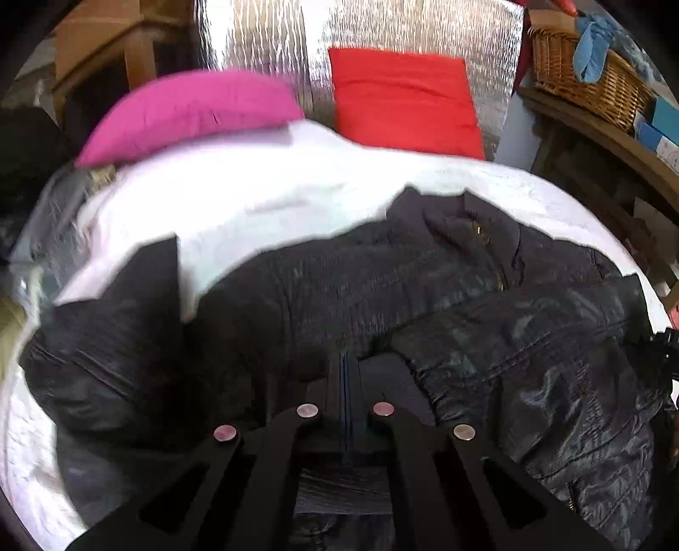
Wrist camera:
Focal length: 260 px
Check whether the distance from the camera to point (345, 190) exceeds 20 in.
No
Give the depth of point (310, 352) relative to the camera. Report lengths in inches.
Maybe 6.5 in.
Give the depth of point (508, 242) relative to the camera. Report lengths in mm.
Around 234 mm.
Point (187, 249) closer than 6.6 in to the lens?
No
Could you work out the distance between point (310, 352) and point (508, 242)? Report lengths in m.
Roughly 0.231 m in a straight line.
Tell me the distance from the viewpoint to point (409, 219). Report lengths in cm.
It's about 25.1 cm away.
